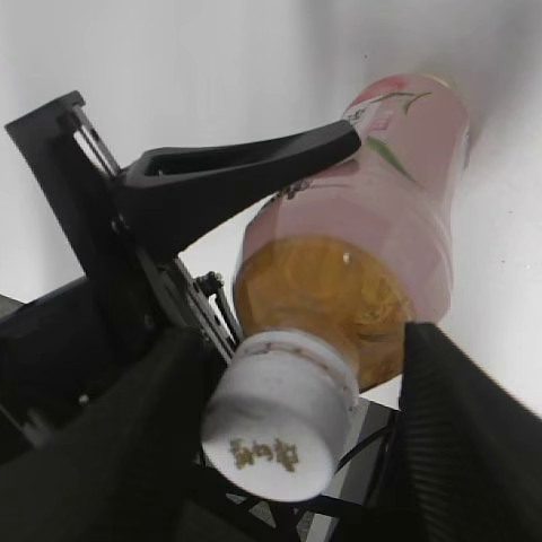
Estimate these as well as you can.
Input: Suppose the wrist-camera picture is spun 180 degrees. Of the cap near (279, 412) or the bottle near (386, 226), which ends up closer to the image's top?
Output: the cap
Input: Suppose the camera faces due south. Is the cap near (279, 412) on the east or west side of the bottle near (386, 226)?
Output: east
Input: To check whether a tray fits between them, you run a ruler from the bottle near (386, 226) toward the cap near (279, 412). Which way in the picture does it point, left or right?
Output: left
